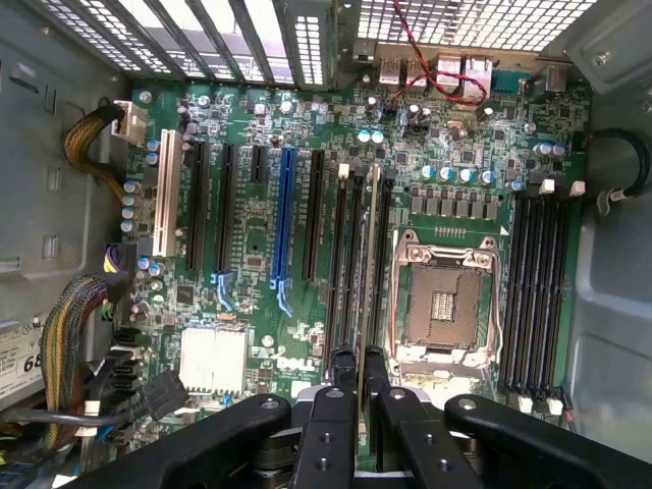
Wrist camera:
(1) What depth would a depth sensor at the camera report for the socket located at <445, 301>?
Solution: Around 28cm
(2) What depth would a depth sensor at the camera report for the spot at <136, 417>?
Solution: Around 22cm
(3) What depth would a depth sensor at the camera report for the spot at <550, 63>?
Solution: Around 25cm
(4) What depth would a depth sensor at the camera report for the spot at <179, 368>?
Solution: Around 28cm
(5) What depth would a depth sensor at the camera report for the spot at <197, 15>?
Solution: Around 20cm
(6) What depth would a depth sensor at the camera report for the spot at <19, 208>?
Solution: Around 20cm
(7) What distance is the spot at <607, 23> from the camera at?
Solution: Around 20cm
